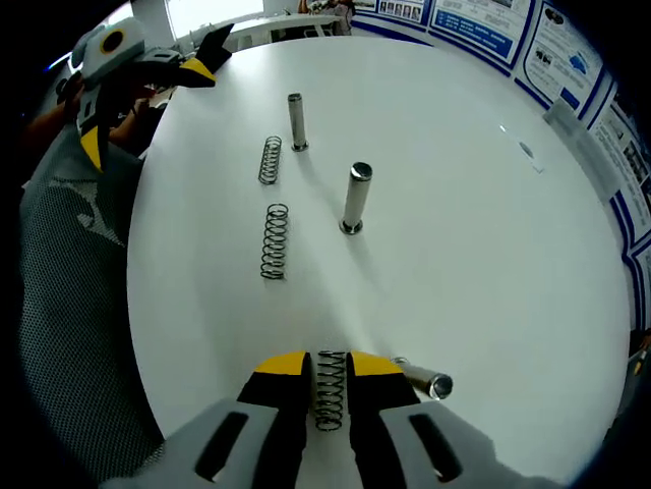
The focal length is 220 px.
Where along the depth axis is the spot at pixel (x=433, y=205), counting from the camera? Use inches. 6.4
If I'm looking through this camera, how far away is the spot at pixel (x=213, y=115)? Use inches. 8.7
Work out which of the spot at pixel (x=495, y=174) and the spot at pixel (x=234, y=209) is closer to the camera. spot at pixel (x=234, y=209)
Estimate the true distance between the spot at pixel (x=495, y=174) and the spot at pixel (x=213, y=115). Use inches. 14.8
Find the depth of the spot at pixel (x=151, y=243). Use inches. 5.7
